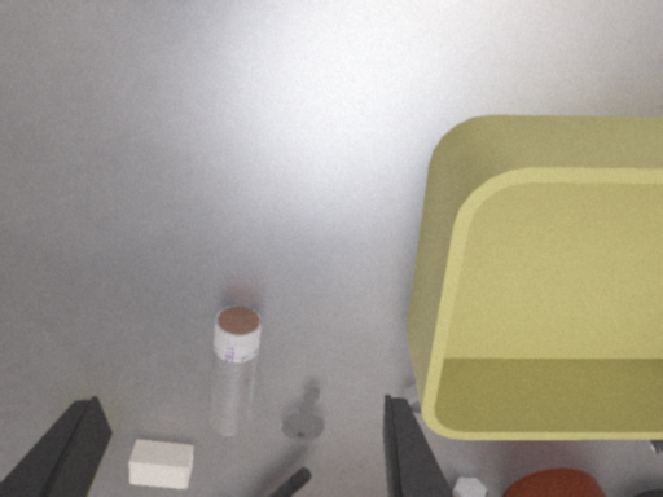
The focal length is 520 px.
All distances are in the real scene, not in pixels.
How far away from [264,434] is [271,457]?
0.072 ft

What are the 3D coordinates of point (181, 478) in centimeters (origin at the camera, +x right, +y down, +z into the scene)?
(-8.4, 12.8, 29.2)

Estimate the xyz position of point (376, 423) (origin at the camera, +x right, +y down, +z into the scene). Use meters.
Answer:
(0.025, 0.099, 0.296)

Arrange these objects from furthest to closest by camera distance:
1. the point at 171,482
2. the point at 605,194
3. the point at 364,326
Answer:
the point at 171,482 > the point at 364,326 > the point at 605,194

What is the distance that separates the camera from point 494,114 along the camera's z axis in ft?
0.65

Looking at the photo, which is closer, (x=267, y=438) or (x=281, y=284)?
(x=281, y=284)

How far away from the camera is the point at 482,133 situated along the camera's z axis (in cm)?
18.4

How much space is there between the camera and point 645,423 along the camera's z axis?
232 millimetres

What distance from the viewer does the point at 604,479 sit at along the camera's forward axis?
32.9cm

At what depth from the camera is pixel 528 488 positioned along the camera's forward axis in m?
0.32

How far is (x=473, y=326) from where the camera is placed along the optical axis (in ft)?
0.83

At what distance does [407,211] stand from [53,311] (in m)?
0.17

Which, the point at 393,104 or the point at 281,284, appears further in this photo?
the point at 281,284

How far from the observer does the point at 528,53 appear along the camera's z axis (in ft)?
0.61

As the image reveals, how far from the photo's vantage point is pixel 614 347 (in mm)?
261

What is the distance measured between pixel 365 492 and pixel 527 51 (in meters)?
0.27

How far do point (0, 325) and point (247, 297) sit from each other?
121 mm
